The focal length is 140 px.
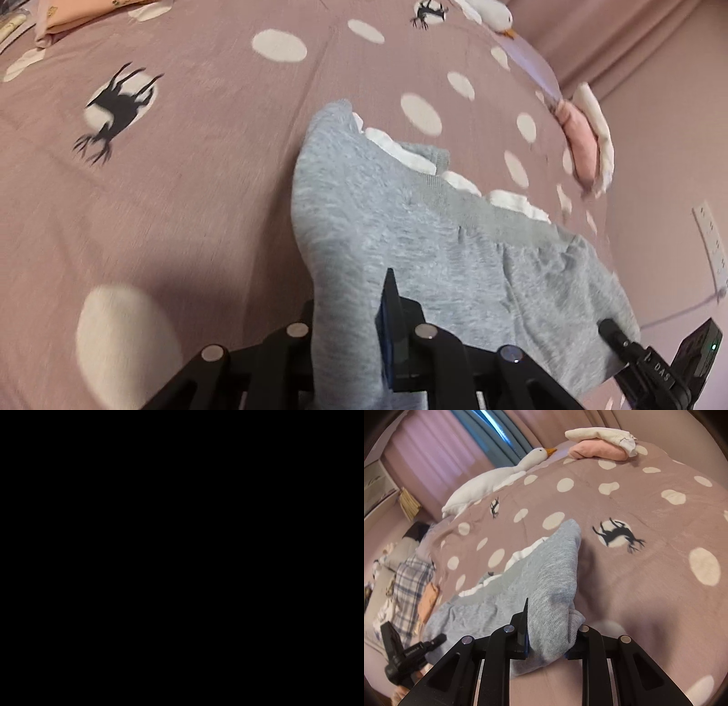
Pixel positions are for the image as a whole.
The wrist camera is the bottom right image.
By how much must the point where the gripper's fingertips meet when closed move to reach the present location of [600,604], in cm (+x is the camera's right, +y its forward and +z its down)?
(7.5, 5.2, 1.7)

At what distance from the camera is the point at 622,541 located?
219 millimetres

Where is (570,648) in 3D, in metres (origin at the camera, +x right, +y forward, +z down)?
(0.014, 0.070, 0.047)

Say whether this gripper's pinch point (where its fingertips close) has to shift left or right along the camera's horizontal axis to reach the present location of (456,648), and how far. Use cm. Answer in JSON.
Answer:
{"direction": "left", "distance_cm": 5.0}

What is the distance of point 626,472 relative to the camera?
33.5 cm

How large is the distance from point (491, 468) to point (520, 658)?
1.491 meters

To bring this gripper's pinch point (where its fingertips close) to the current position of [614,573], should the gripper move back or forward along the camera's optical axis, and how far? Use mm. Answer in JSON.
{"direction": "forward", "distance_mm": 67}

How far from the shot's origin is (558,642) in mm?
70

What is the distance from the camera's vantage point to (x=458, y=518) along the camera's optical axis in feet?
2.023

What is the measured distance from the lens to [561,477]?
1.534 feet

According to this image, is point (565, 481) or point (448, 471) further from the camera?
point (448, 471)

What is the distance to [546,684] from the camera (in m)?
0.139

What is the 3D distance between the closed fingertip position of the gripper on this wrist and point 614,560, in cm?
14.4

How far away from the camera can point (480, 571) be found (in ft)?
1.375

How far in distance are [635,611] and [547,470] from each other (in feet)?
2.016

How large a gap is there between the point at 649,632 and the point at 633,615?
0.033 meters

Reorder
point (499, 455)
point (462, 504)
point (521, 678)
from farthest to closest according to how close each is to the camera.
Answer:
point (499, 455) > point (462, 504) > point (521, 678)

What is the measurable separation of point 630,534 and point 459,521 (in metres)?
0.736

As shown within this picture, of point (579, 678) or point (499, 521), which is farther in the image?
point (499, 521)

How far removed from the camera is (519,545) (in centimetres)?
38.5

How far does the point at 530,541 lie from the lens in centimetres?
36.8

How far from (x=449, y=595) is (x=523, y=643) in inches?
21.36

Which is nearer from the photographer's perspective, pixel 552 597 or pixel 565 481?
pixel 552 597

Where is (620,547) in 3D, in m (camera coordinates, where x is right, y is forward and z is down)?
(0.127, 0.215, -0.032)

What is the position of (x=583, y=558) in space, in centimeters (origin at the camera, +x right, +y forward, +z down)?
(6.7, 24.5, -1.5)

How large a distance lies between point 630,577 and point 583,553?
99 millimetres

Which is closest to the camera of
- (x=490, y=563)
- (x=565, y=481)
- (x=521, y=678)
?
(x=521, y=678)
